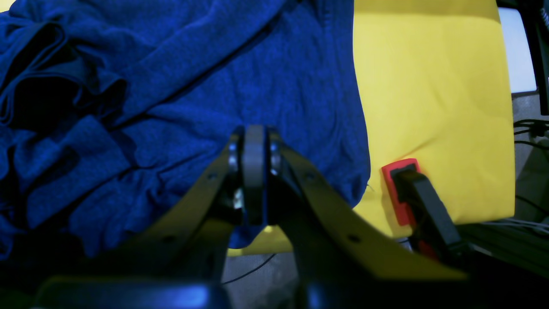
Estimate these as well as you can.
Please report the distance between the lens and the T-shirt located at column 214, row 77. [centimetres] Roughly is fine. 19
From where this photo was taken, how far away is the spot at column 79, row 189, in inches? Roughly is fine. 7
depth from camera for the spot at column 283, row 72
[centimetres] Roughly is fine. 19
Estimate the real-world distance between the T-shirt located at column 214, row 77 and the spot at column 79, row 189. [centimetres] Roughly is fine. 13
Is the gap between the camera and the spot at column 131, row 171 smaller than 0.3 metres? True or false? True.
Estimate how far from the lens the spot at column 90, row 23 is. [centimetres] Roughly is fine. 18
